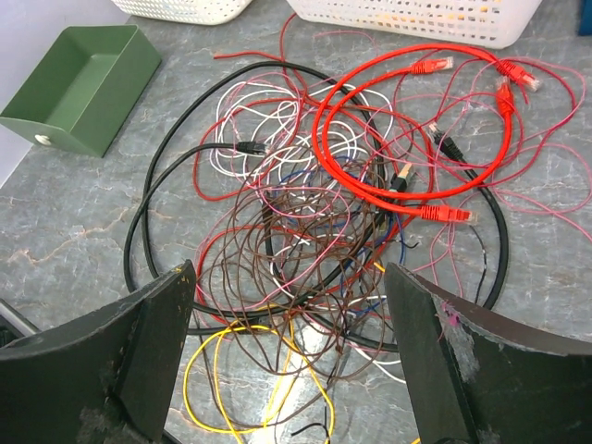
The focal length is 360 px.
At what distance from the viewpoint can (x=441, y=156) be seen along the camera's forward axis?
33.9 cm

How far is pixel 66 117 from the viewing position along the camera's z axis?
59.0 centimetres

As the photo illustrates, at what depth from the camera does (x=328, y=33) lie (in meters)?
0.472

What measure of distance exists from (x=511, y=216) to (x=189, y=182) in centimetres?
34.6

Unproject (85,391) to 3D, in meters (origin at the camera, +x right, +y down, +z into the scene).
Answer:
(-0.041, 0.034, 0.071)

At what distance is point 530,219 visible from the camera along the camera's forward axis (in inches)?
11.84

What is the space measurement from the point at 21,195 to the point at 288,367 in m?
0.499

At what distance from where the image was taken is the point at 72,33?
1.966 feet

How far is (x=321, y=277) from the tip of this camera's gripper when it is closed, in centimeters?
18.9

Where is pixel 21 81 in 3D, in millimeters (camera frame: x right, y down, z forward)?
(-475, -246, 623)

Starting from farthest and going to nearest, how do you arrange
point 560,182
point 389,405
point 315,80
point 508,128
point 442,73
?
point 315,80 > point 442,73 > point 508,128 > point 560,182 > point 389,405

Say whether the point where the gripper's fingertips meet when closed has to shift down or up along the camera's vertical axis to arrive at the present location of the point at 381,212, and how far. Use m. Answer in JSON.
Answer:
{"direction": "up", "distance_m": 0.030}

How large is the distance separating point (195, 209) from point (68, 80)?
0.410m

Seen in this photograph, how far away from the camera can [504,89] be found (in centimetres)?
34.9

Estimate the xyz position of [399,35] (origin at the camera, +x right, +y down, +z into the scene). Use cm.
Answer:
(12.6, -22.5, 43.1)

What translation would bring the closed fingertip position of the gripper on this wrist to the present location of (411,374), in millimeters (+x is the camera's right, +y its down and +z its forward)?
(40, 29, -31)

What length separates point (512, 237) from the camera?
0.982ft

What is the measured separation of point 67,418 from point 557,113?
0.413m

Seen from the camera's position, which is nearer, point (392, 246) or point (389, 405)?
point (389, 405)

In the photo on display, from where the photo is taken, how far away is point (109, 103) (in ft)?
1.648

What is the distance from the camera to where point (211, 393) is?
326 millimetres

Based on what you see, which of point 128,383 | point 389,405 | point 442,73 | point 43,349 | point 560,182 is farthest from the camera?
point 442,73

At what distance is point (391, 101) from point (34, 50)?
2.059 feet

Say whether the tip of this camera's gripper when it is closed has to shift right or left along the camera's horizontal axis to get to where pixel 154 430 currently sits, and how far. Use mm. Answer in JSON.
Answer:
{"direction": "left", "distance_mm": 39}

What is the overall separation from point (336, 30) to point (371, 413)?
443mm

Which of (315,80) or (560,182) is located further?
(315,80)

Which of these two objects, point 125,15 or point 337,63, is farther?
point 125,15
